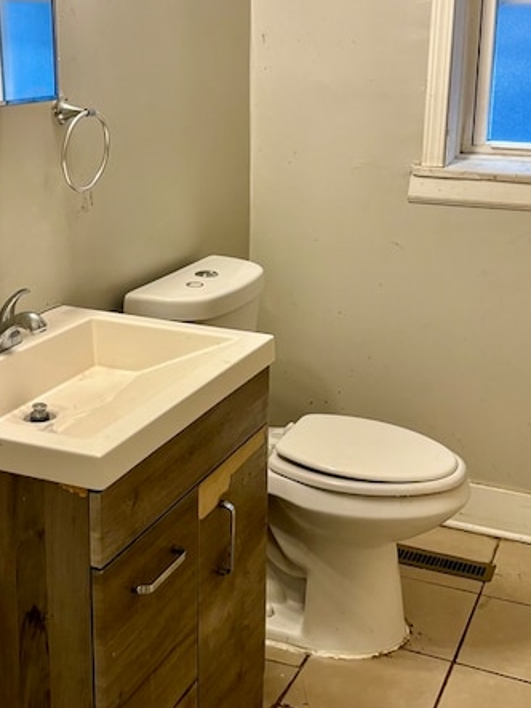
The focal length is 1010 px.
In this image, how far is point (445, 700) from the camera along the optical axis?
2.19 metres

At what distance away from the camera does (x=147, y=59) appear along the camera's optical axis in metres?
2.21

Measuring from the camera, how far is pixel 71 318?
1926 millimetres

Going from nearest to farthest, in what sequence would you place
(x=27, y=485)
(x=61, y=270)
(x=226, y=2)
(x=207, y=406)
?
(x=27, y=485), (x=207, y=406), (x=61, y=270), (x=226, y=2)

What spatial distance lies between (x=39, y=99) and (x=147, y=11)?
521 millimetres

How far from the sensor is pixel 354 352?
2861 millimetres

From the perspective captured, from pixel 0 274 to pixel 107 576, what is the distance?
26.5 inches

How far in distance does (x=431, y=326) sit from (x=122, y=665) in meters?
1.54

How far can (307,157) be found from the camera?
2.76 meters

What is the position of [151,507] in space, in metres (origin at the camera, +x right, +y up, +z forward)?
(-0.17, -0.23, 1.51)

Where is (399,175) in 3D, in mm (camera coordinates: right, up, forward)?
(357, 479, 2678)

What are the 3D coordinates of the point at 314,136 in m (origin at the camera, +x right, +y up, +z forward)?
(0.13, 0.60, 2.74)

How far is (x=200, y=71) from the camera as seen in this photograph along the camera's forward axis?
8.11ft

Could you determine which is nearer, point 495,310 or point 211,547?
point 211,547

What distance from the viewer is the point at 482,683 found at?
2.25 metres

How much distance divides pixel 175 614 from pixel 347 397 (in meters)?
1.37

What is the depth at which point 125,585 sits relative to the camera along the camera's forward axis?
1455 millimetres

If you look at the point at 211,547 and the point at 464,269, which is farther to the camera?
the point at 464,269

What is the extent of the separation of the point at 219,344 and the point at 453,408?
1166 millimetres

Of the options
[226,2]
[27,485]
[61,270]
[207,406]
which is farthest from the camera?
[226,2]

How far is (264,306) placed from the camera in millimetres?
2930

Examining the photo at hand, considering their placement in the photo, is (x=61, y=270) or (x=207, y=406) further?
(x=61, y=270)

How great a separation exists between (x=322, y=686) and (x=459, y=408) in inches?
35.9
